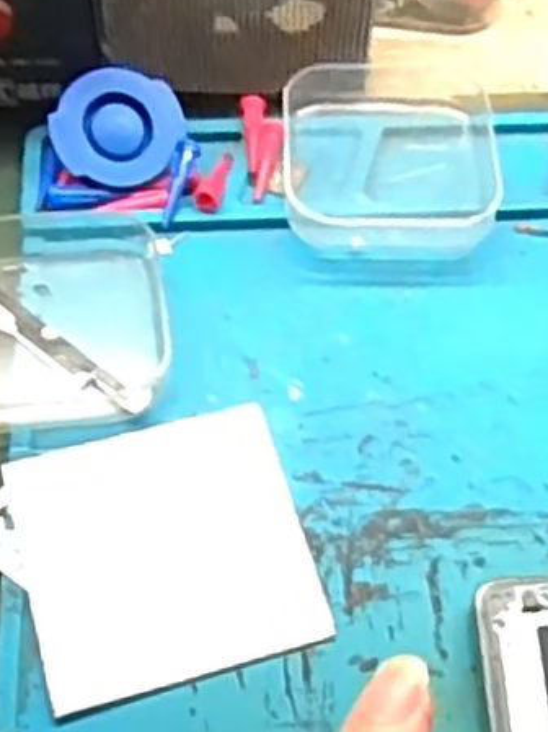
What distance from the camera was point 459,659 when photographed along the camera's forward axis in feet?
0.835

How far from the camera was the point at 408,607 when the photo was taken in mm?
261

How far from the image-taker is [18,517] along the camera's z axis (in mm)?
271

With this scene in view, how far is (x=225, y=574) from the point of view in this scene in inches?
10.44

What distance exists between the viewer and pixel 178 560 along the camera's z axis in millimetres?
267

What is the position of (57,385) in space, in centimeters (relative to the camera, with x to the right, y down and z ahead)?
(-5.7, 0.5, 29.1)

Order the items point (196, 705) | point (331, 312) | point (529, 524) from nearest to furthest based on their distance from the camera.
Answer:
point (196, 705) < point (529, 524) < point (331, 312)

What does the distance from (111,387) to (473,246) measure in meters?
0.114

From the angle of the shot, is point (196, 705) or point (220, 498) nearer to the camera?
point (196, 705)

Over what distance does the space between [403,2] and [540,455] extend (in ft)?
0.577

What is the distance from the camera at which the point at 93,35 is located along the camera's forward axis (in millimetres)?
319

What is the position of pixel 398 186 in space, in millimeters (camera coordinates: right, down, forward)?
(38, -54, 329)

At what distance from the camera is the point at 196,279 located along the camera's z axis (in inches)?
12.35

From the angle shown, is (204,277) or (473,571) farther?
(204,277)

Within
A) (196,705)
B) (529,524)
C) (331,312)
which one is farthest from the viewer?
(331,312)

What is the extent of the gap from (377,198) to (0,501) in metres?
0.140

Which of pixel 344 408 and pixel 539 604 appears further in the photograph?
pixel 344 408

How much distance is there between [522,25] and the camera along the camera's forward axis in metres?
0.381

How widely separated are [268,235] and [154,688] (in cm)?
13.7

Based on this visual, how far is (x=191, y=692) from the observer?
249mm

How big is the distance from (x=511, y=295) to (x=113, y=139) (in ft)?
0.410

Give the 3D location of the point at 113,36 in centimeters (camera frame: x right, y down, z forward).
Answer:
(-4.6, -9.6, 32.5)

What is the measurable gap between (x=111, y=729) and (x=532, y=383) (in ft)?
0.469
